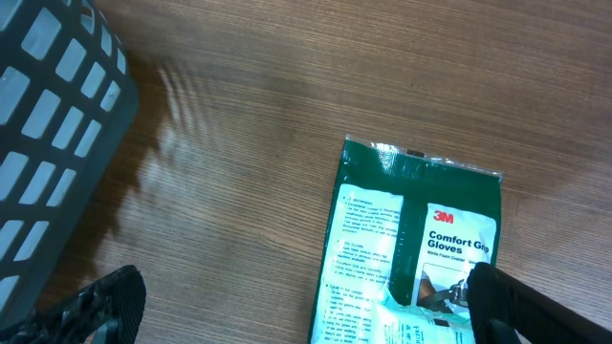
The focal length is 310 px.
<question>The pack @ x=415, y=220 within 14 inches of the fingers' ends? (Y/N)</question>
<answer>Y</answer>
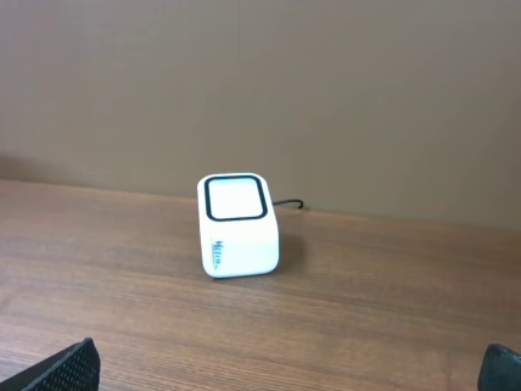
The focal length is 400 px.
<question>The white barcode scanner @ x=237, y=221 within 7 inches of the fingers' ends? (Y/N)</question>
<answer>N</answer>
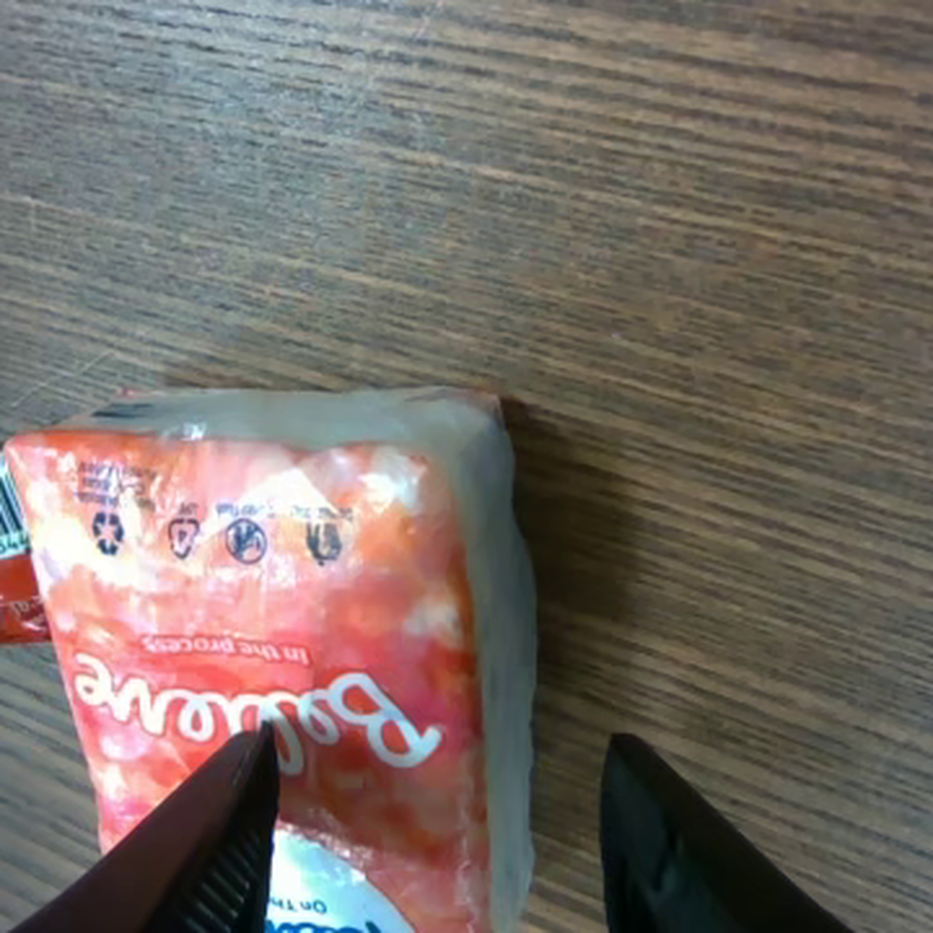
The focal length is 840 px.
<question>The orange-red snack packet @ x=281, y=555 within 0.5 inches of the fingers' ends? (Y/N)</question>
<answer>N</answer>
